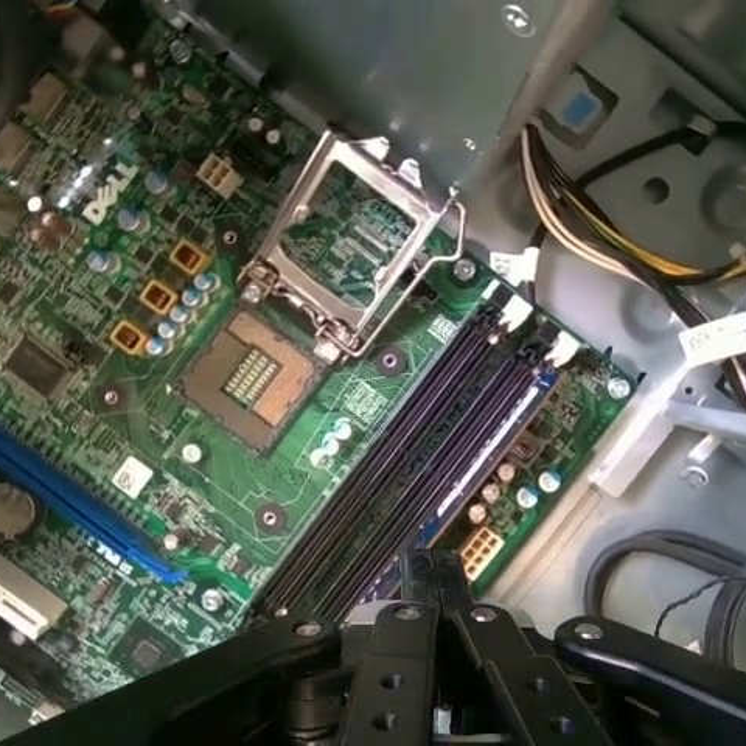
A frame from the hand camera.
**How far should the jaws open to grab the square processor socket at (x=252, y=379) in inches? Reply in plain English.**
The true width of the square processor socket at (x=252, y=379) is 1.6 in.

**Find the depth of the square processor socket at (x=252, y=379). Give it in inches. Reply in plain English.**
Along the camera's viewing axis, the square processor socket at (x=252, y=379) is 9.0 in out.

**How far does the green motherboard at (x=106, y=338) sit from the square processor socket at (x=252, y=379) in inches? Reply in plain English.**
A straight line from the square processor socket at (x=252, y=379) to the green motherboard at (x=106, y=338) would be 2.2 in long.

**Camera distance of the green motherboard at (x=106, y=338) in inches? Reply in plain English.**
The camera is separated from the green motherboard at (x=106, y=338) by 9.0 in.

